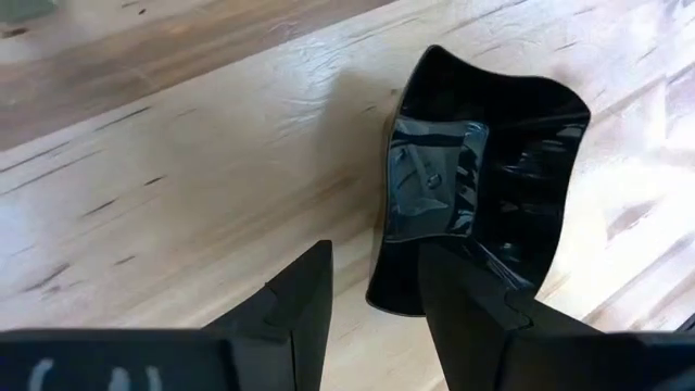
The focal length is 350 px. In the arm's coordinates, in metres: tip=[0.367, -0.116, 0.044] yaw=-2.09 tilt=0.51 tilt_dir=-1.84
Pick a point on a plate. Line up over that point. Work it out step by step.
Plate: at (477, 173)
Spot straight below the gripper: (328, 226)
Error right in the image ≈ 0.060 m
Error up in the image ≈ 0.020 m
Image right, in the arm's axes = (cos(yaw), sin(yaw)) = (cos(-2.09), sin(-2.09)) = (-0.496, -0.868)
Image up, in the arm's axes = (-sin(yaw), cos(yaw)) = (0.868, -0.496)
Move = error right * image right + error up * image up = 0.060 * (-0.496, -0.868) + 0.020 * (0.868, -0.496) = (-0.012, -0.062) m
New position = tip + move = (0.367, -0.116) + (-0.012, -0.062) = (0.355, -0.178) m
Length of the move = sqrt((-0.012)^2 + (-0.062)^2) = 0.063 m
Lined up before moving (within 0.02 m)? 0.063 >= 0.02, so no
